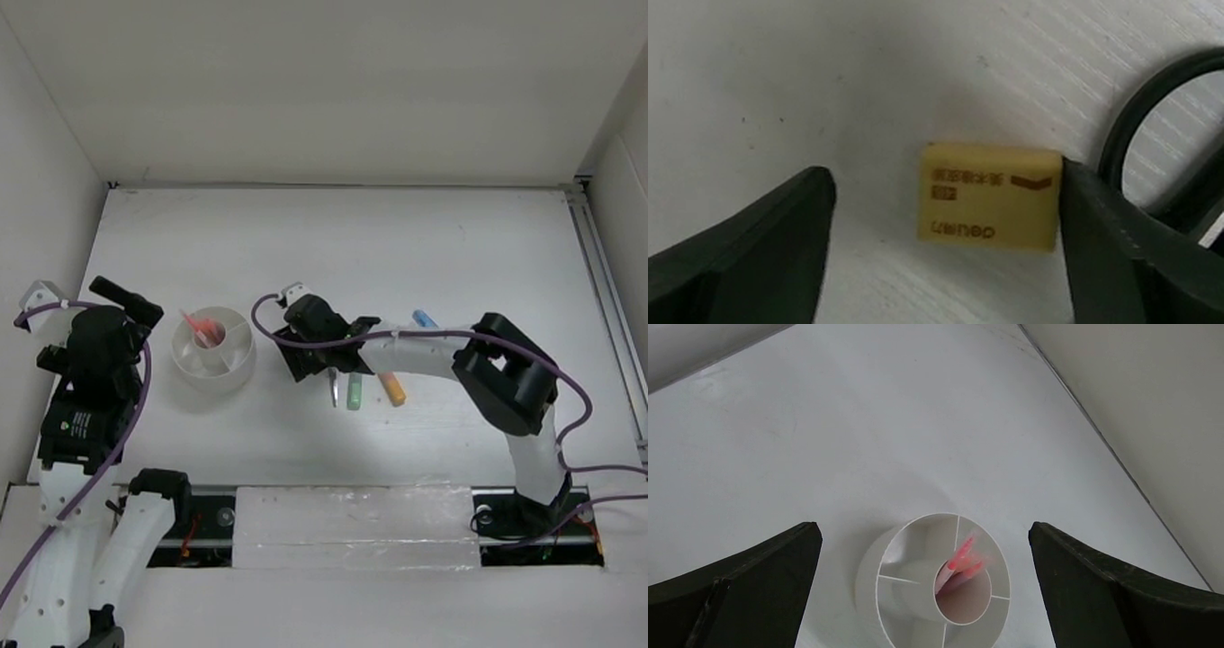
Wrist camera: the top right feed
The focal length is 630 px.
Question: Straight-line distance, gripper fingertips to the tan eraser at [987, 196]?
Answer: 1.2 centimeters

